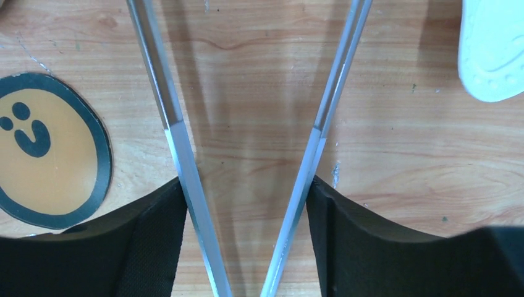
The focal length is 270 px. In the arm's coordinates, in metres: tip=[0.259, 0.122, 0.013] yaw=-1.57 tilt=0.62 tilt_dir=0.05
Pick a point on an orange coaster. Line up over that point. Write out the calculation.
Orange coaster: pixel (55, 151)
Where the gripper would land: (249, 179)
Error right in the picture ≈ -0.111 m
Error up in the picture ≈ 0.016 m
Picture right, in the arm's axes = (cos(yaw), sin(yaw)) = (cos(-1.57), sin(-1.57)) = (0.001, -1.000)
Picture up, in the arm's axes = (-sin(yaw), cos(yaw)) = (1.000, 0.001)
Move = error right · picture right + error up · picture up = -0.111 · (0.001, -1.000) + 0.016 · (1.000, 0.001) = (0.016, 0.111) m
Goal = tip + move = (0.259, 0.122) + (0.016, 0.111) = (0.275, 0.233) m
Distance to move = √(0.016² + 0.111²) = 0.112 m
Lined up already (within 0.02 m)? 0.112 ≥ 0.02, so no
